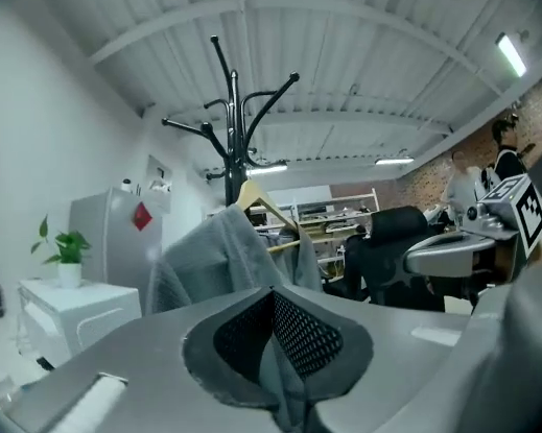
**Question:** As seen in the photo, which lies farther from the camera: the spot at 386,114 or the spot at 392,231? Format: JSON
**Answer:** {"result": "spot at 386,114"}

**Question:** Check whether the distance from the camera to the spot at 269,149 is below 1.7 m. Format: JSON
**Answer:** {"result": false}

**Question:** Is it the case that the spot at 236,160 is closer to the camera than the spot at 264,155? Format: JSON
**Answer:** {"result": true}

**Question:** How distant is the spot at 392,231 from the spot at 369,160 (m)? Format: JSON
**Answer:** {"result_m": 3.57}

